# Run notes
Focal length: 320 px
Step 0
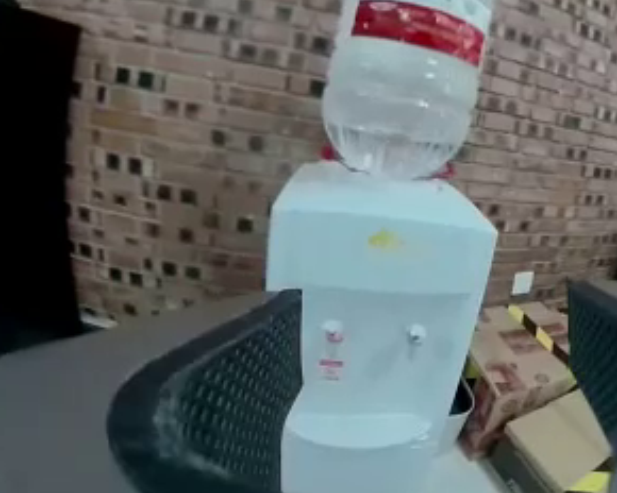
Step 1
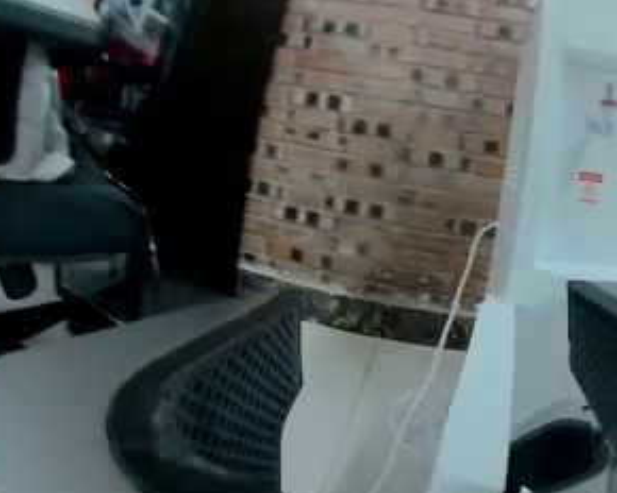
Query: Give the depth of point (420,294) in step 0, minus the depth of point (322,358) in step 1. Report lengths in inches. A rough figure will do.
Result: -20in.
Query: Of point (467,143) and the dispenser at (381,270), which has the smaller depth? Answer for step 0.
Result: The dispenser at (381,270).
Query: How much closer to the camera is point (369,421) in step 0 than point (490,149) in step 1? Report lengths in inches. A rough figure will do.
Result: 8in.
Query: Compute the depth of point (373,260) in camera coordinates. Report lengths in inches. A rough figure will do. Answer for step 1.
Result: 39in.
